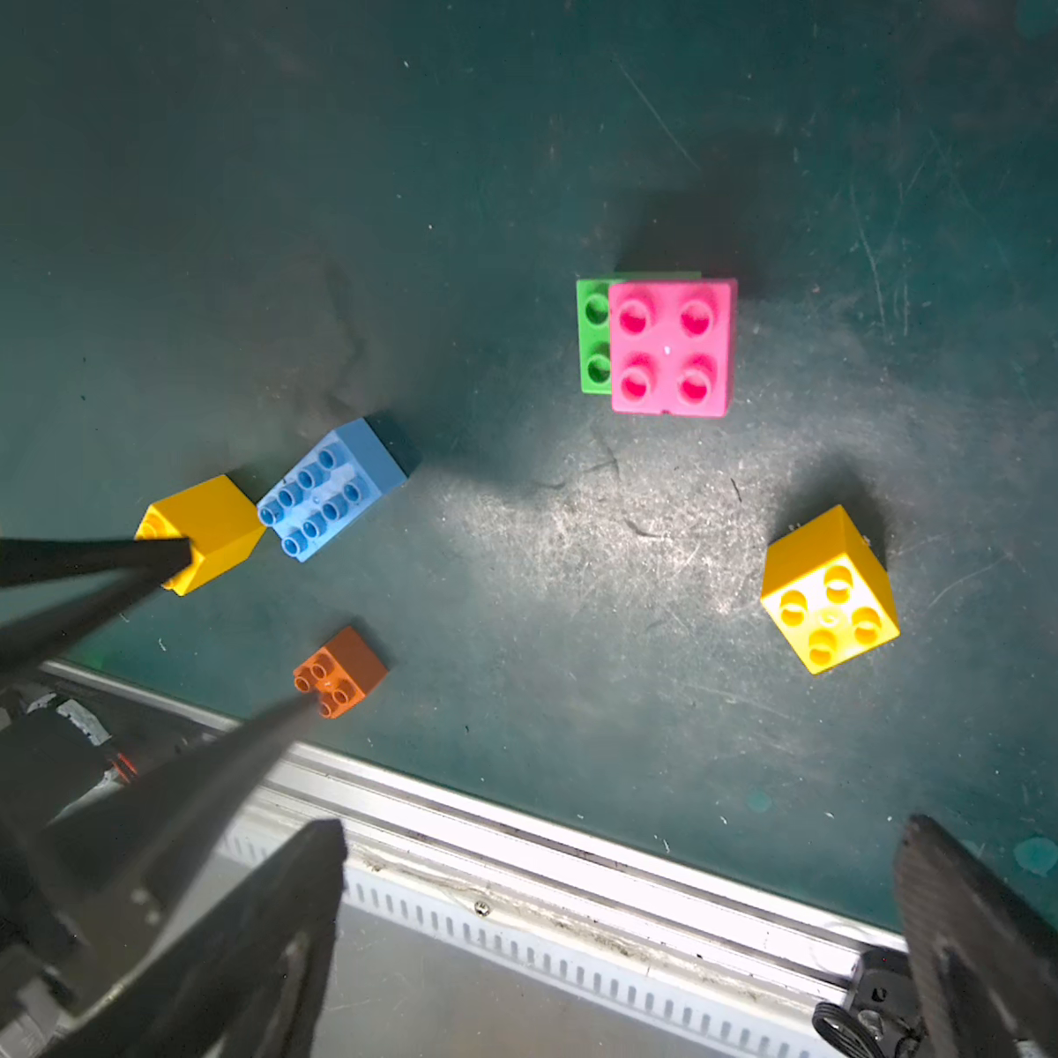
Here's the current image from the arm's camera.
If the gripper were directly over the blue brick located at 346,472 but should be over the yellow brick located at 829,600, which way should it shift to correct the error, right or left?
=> right
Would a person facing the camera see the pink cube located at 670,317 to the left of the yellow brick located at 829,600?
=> no
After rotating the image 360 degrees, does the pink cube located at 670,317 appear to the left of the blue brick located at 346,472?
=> no
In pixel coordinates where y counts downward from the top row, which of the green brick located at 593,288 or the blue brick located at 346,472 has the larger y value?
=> the blue brick
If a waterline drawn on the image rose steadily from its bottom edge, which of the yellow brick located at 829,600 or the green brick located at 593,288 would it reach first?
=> the yellow brick
